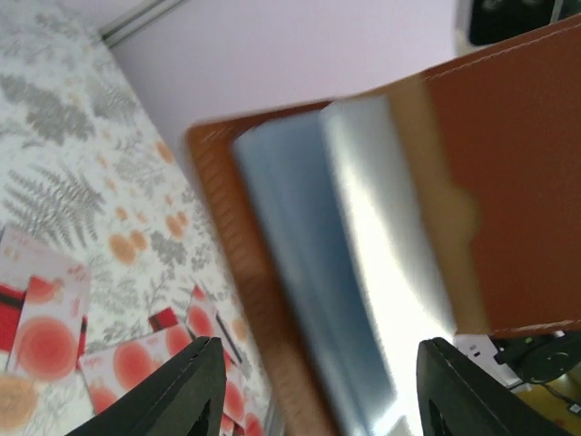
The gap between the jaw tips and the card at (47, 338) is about 0.32 m.
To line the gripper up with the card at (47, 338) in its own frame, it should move 0.22 m left and 0.15 m down.
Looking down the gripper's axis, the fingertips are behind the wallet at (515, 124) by 0.05 m.
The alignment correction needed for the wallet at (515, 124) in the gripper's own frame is 0.06 m right and 0.05 m up.
